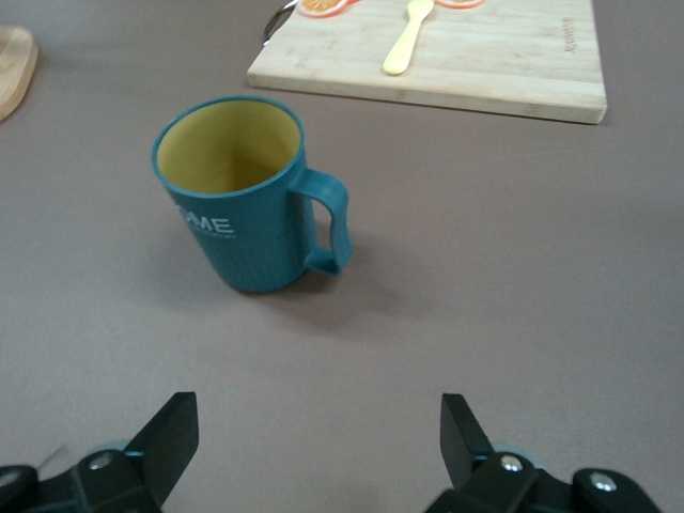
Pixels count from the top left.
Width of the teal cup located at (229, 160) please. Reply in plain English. 75 mm
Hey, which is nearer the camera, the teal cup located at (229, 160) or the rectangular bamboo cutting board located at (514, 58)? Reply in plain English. The teal cup is in front.
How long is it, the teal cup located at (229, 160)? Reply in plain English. Estimated 120 mm.
